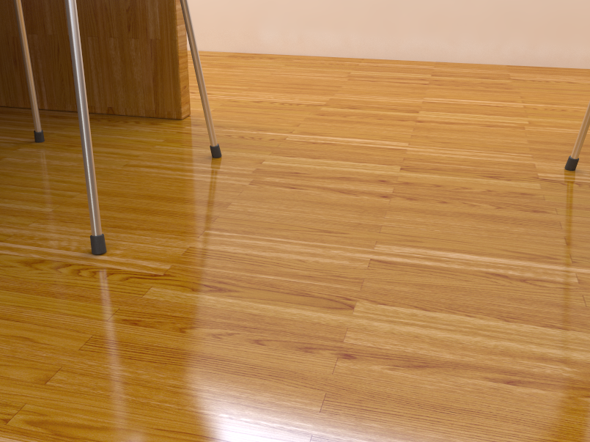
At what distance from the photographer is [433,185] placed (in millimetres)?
1035

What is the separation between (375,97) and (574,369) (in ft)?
3.74

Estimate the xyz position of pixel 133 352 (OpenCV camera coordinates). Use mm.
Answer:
(-149, 122, 600)

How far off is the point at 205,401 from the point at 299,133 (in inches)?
33.1

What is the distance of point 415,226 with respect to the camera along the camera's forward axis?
882mm

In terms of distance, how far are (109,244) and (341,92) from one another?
100cm

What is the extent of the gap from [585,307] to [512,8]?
1.58m

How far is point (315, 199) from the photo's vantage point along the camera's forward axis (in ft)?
3.19

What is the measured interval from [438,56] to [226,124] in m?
1.04

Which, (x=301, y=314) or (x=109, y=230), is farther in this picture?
(x=109, y=230)

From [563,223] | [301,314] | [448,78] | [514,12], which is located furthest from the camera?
[514,12]

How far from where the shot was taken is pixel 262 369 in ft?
1.90

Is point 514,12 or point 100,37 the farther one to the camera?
point 514,12

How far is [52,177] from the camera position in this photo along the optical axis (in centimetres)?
105

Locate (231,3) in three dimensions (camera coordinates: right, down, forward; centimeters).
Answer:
(-22, -75, 224)

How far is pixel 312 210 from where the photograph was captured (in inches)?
36.7

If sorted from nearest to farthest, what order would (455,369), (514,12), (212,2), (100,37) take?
(455,369)
(100,37)
(514,12)
(212,2)

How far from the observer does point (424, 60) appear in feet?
7.06

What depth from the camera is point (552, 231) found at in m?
0.87

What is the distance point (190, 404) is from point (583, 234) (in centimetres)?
59

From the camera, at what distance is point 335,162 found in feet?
3.74

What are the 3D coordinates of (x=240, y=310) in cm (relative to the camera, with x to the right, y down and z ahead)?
(-6, 9, 67)

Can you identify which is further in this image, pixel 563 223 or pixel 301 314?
pixel 563 223
